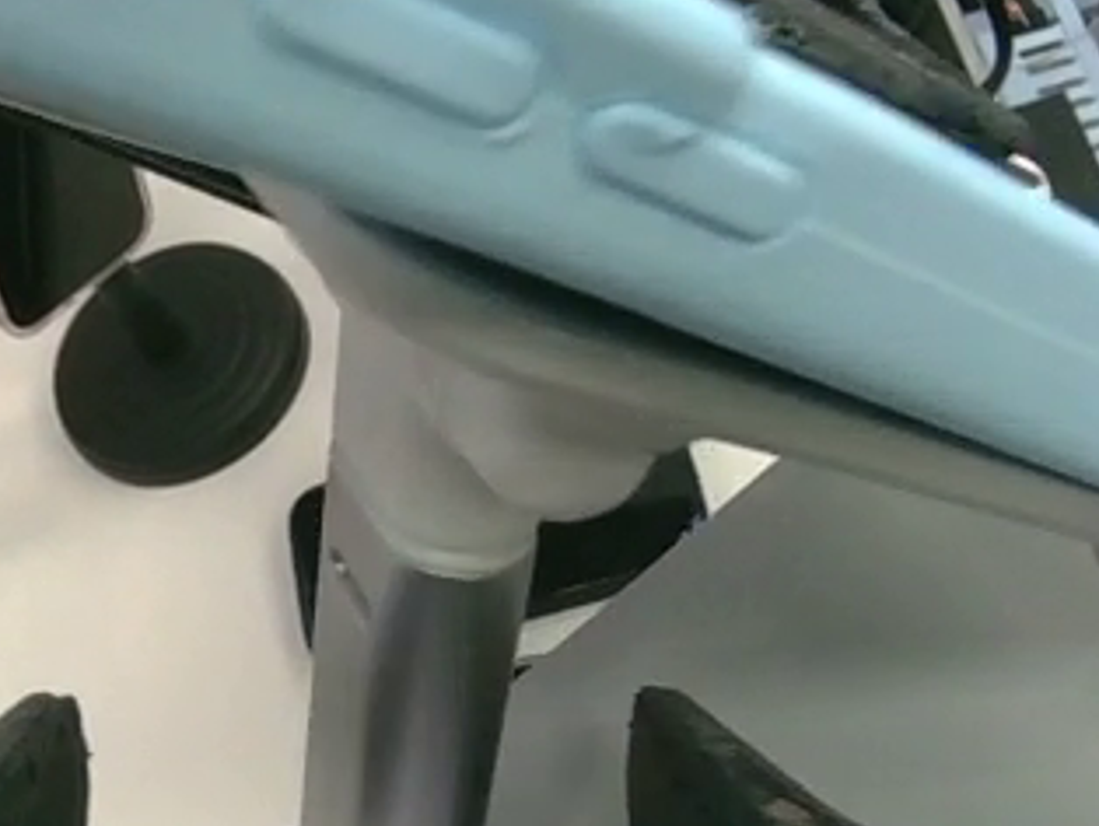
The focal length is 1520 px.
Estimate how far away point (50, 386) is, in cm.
66.0
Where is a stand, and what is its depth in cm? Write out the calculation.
Pixel: (180, 369)
Edge pixels: (61, 423), (299, 304)
Span in pixels = √((299 - 61)² + (423 - 304)²) = 266 px
Physical span ≈ 11.2 cm
Depth = focal length · physical span / span in pixels = 1520 · 11.2 / 266 = 64.0 cm
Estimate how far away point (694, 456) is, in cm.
54.1
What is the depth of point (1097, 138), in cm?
55.2
